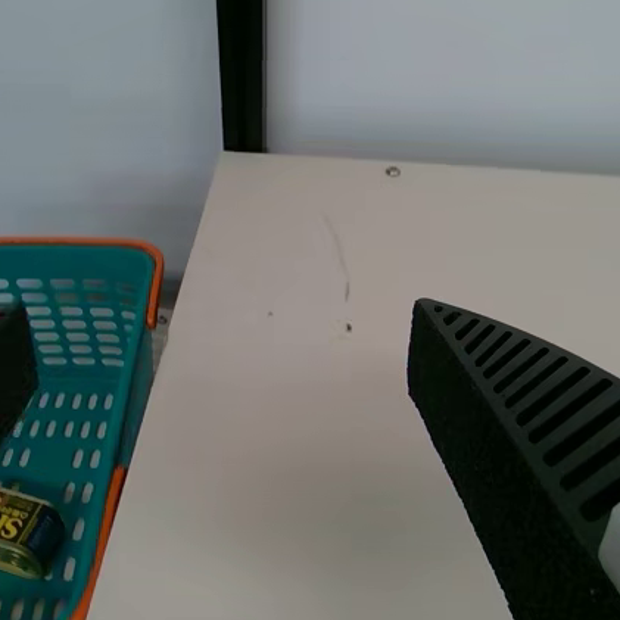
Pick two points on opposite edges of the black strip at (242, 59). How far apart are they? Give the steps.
Real size ≈ 4.0 cm
Endpoints: (220, 59), (264, 59)
Size in pixels = 264 - 220 = 44 px
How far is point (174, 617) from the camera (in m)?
0.283
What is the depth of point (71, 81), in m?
0.586
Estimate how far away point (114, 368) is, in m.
0.653
